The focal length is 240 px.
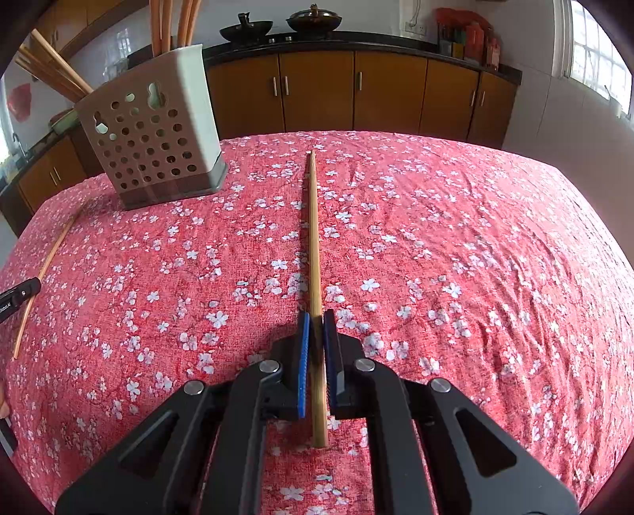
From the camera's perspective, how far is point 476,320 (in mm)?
125

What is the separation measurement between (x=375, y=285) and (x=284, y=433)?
0.10m

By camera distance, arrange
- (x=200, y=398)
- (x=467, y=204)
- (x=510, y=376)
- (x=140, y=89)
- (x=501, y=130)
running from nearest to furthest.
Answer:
(x=200, y=398)
(x=510, y=376)
(x=140, y=89)
(x=467, y=204)
(x=501, y=130)

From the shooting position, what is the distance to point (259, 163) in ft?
0.83

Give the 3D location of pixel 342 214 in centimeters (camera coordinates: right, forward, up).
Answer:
(2.1, 19.3, 3.4)

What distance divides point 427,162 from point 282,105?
3.782ft

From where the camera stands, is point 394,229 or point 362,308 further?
point 394,229

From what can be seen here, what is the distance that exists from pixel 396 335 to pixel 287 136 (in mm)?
280

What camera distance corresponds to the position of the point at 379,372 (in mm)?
67

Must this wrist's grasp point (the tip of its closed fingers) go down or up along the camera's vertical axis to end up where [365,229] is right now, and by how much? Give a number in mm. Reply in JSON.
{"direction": "up", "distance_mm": 58}

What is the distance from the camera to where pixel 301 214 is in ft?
0.63

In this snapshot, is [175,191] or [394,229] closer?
[394,229]

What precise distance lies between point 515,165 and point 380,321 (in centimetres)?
37.8

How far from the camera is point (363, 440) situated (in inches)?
3.54

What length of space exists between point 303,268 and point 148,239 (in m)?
0.15

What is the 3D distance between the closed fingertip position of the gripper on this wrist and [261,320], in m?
0.03

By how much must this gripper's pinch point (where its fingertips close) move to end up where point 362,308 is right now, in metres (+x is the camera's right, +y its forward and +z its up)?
(0.025, 0.008, 0.007)

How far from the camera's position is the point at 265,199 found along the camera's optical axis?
20.8 cm

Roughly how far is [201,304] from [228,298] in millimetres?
19

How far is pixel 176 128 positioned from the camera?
0.16 metres

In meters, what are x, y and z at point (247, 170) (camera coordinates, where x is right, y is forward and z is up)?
(-0.075, 0.244, 0.093)

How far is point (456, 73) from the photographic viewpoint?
94.4cm

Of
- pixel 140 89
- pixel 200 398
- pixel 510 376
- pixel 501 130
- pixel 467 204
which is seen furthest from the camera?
pixel 501 130

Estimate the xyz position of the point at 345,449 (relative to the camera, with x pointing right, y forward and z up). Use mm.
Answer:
(14, 87, -90)

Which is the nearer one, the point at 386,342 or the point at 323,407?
the point at 323,407

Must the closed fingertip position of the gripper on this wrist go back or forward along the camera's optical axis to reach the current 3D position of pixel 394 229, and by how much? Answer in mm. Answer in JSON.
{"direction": "forward", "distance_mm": 51}

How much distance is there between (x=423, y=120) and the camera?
3.967 feet
